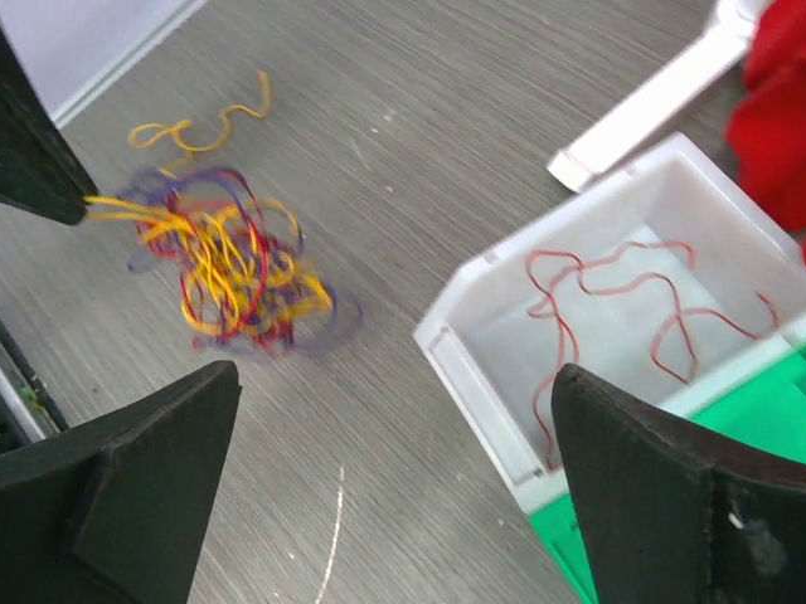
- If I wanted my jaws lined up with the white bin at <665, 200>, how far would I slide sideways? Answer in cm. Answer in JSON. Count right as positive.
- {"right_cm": 15.7}
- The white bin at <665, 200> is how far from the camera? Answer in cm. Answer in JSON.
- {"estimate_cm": 31.5}
